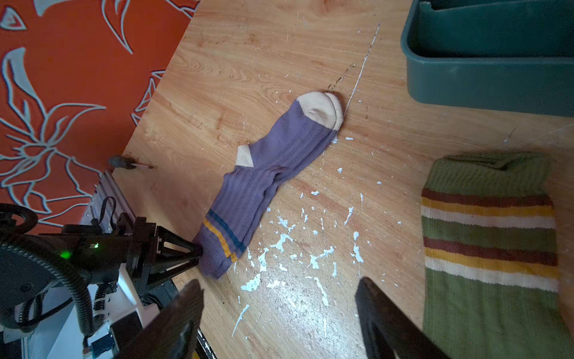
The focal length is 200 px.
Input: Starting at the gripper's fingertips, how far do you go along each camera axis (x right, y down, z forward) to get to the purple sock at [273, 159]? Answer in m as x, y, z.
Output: (-0.009, -0.072, 0.222)
